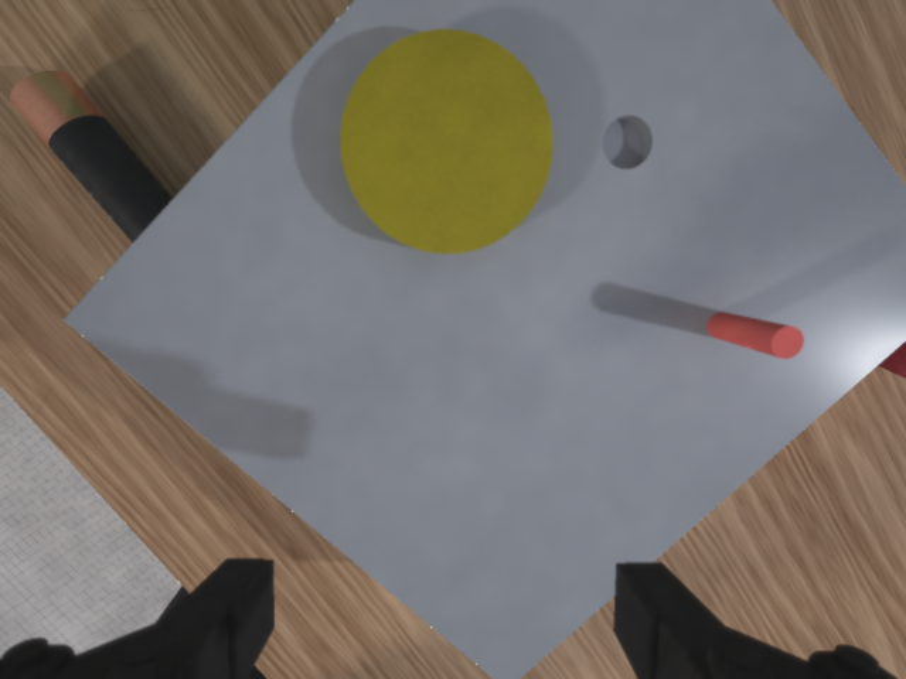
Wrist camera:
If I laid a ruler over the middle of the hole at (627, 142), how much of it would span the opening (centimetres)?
roughly 1.4 centimeters

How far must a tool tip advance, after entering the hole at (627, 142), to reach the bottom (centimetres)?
roughly 0.5 centimeters

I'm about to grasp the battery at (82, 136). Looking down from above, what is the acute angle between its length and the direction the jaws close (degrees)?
roughly 53°

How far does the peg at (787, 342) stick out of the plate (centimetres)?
roughly 2.6 centimeters

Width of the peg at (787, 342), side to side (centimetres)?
roughly 0.8 centimeters

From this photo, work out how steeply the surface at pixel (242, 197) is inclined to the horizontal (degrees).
roughly 0°

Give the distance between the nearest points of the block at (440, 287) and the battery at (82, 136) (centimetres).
roughly 0.5 centimeters

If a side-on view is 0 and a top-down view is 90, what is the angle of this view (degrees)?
roughly 79°

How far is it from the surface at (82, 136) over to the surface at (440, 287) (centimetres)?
roughly 13.5 centimeters

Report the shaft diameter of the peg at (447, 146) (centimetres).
roughly 5.2 centimeters

